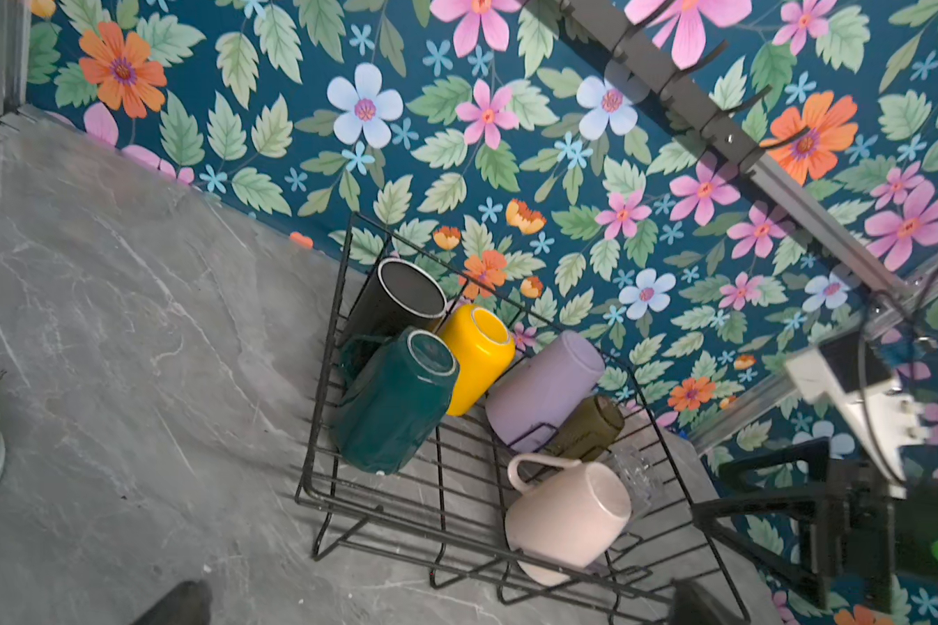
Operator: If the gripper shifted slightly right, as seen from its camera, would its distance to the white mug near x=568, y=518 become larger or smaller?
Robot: smaller
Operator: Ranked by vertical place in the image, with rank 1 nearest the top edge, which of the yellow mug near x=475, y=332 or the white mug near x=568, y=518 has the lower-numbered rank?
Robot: the yellow mug
